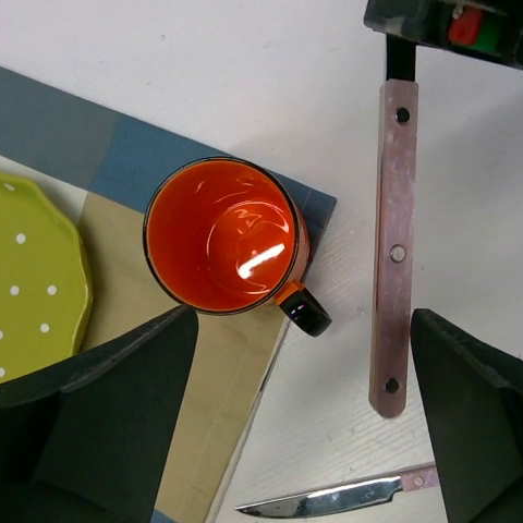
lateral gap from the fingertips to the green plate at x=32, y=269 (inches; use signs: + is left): 8
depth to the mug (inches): 12
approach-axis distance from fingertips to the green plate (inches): 5
